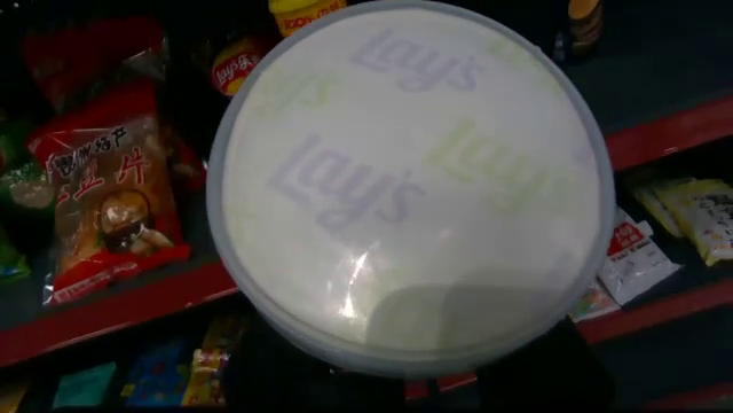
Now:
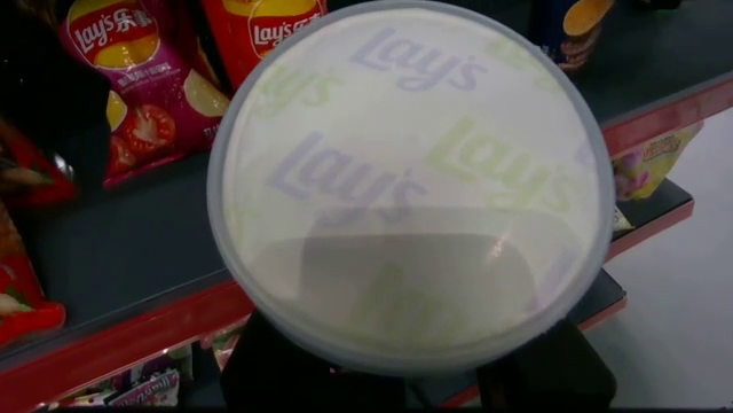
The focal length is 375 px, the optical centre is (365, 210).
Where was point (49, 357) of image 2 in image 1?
[179, 275]
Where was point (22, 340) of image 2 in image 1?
[167, 263]
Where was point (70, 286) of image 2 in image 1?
[197, 236]
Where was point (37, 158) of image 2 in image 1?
[192, 159]
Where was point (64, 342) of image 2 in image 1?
[187, 267]
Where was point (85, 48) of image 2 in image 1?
[221, 83]
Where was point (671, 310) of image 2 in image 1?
out of view
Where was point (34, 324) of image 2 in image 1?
[174, 254]
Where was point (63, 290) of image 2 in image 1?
[193, 238]
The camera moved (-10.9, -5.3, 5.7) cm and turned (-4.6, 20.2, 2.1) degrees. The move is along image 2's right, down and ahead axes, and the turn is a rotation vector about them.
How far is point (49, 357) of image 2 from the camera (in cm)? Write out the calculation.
In image 1: (179, 275)
Lens distortion: small
With the camera's turn undone = (179, 275) rotated by (4.6, -20.2, -2.1) degrees = (-23, 270)
Shift in y = 270 − 357 = -87 px
Pixels from centre = 270 − 210 = 60 px
Depth = (focal length × move down − pixels from centre × move ahead) / shift = (375 × (-5.3) − 60 × 5.7) / (-87) = (-1987.5 − 342) / (-87) = -2329.5 / (-87) = 26.8 cm
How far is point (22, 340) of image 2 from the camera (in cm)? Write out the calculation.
In image 1: (167, 263)
Lens distortion: small
With the camera's turn undone = (167, 263) rotated by (4.6, -20.2, -2.1) degrees = (-45, 256)
Shift in y = 256 − 340 = -84 px
Pixels from centre = 256 − 210 = 46 px
Depth = (focal length × move down − pixels from centre × move ahead) / shift = (375 × (-5.3) − 46 × 5.7) / (-84) = (-1987.5 − 262.2) / (-84) = -2249.7 / (-84) = 26.8 cm
